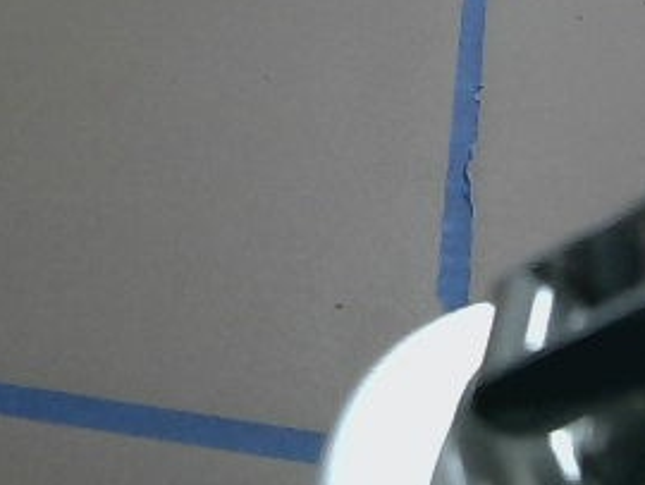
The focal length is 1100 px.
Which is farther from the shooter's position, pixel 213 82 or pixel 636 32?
pixel 636 32

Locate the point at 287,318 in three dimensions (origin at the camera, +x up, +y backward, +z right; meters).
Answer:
(-0.022, -0.323, -0.010)

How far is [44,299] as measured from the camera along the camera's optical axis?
31.9 centimetres

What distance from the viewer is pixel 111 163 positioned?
1.202 feet

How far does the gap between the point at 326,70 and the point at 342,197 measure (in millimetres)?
73

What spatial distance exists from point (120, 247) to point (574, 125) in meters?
0.177

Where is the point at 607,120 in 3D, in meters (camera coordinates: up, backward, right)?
(0.046, -0.413, 0.108)

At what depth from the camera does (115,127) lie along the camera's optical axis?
14.97 inches

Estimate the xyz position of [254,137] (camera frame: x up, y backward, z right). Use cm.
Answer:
(3.6, -38.4, -2.3)

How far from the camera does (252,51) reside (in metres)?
0.423

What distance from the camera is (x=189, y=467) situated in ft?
0.928

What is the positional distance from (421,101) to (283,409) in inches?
6.10

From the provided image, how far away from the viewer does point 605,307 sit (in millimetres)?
112

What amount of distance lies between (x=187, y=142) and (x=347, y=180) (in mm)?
56

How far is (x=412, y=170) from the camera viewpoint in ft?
1.245

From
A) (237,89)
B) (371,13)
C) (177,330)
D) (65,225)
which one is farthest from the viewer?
(371,13)

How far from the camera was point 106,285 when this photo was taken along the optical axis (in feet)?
1.069

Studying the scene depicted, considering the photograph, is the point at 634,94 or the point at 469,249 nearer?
the point at 469,249

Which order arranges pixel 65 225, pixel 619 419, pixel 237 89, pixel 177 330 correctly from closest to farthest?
1. pixel 619 419
2. pixel 177 330
3. pixel 65 225
4. pixel 237 89

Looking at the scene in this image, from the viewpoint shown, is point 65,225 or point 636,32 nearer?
point 65,225

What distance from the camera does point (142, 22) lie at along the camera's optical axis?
428mm

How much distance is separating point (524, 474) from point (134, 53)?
1.063ft
